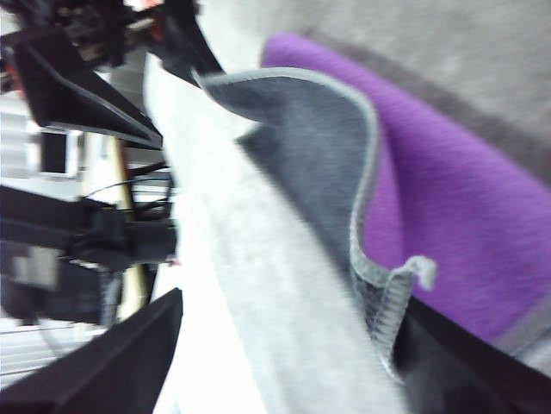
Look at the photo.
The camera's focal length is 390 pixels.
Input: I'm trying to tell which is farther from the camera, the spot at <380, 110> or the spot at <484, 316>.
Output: As for the spot at <380, 110> and the spot at <484, 316>, the farther away is the spot at <380, 110>.
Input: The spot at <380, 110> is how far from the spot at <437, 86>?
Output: Taking depth into account, the spot at <437, 86> and the spot at <380, 110> are 2.7 cm apart.
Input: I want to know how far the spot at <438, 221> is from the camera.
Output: From the viewpoint of this photo, the spot at <438, 221> is 16.5 cm away.
